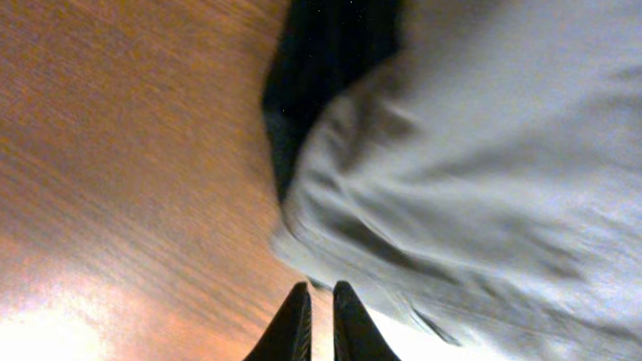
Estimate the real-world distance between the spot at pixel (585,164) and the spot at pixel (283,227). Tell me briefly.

About 7.1 inches, straight-line.

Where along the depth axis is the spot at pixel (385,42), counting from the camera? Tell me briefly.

About 7.1 inches from the camera.

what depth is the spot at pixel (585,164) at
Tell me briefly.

About 7.5 inches.

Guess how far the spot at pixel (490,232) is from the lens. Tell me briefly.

Roughly 8.1 inches.

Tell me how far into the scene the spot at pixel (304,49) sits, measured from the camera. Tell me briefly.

Around 7.1 inches.

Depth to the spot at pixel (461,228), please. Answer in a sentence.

It's roughly 8.1 inches from the lens.

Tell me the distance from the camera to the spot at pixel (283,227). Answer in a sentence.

I'd say 8.3 inches.

